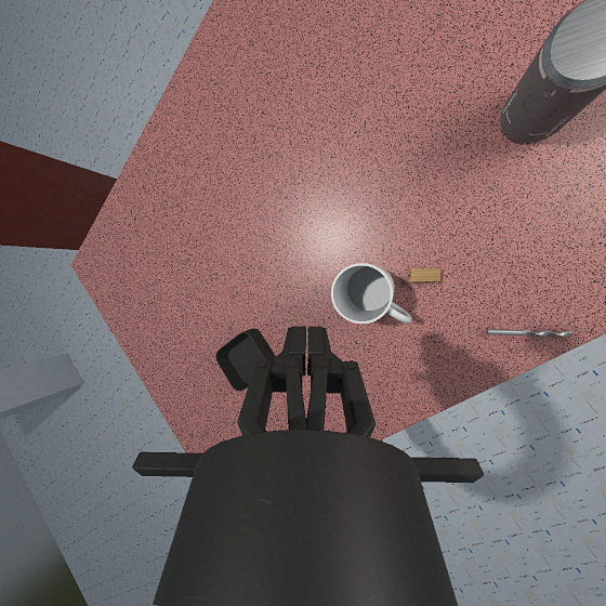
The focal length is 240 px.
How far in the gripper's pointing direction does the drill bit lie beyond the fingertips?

0.135 m.

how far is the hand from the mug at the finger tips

0.282 m.

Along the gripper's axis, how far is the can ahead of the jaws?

0.201 m.

